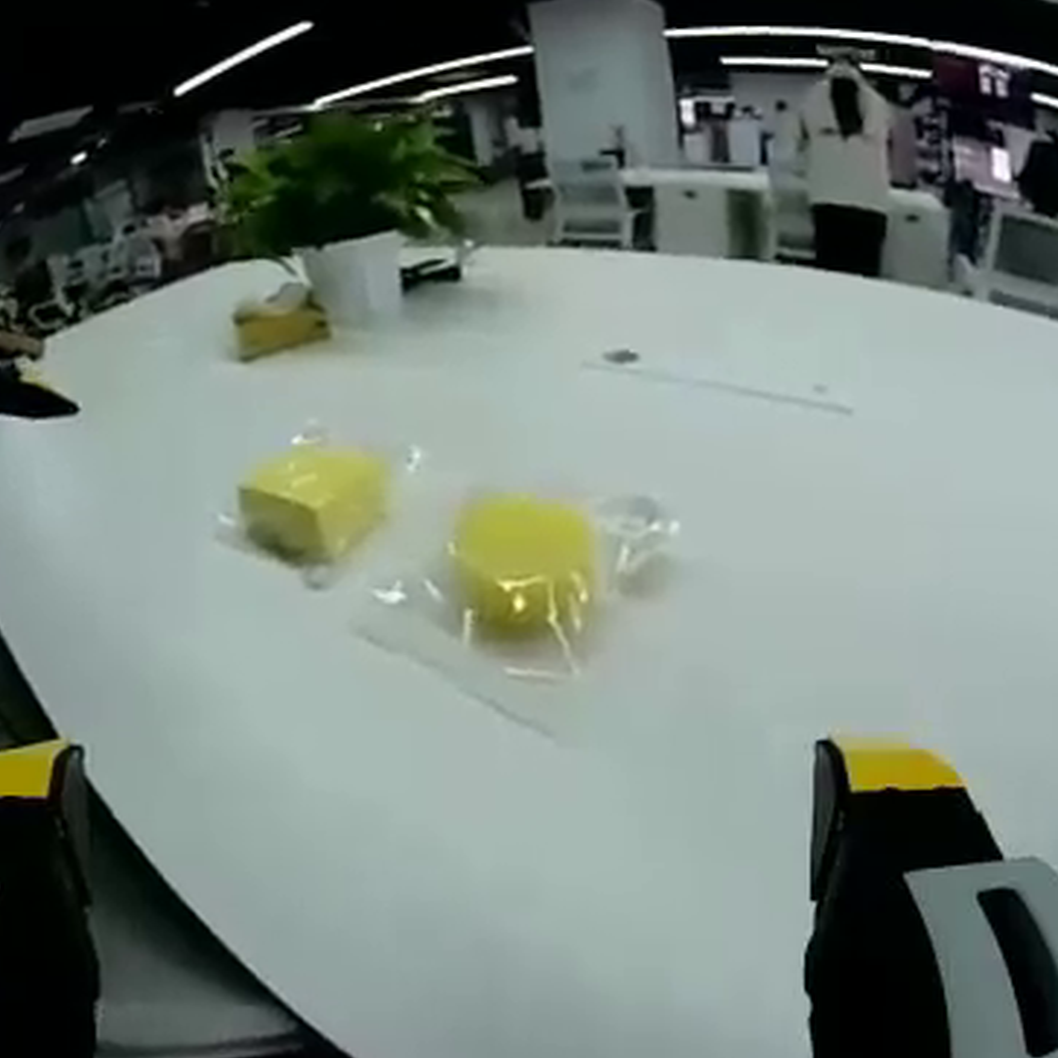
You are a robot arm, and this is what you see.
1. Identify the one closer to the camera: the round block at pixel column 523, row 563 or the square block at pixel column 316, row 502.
round block
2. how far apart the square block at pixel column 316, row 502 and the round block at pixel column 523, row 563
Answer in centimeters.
14.0
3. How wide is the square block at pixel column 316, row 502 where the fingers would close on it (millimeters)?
100
